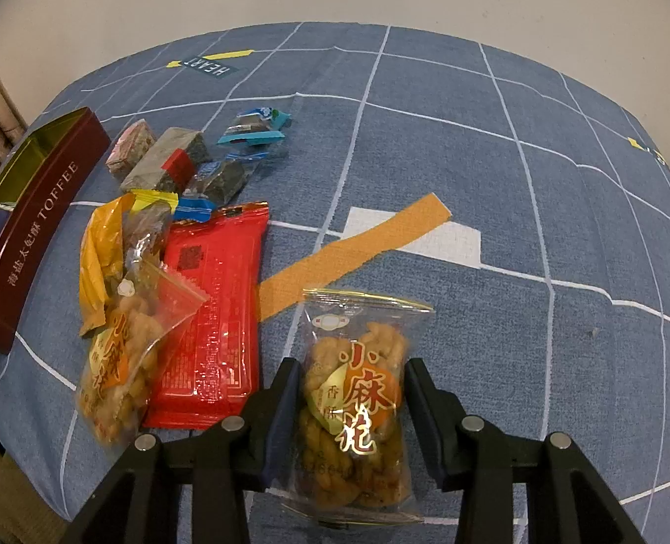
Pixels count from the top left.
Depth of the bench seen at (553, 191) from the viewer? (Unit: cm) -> The bench seen at (553, 191) sits about 16.7 cm away.
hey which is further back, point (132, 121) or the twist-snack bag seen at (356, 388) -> It would be point (132, 121).
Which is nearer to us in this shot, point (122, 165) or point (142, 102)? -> Point (122, 165), I think.
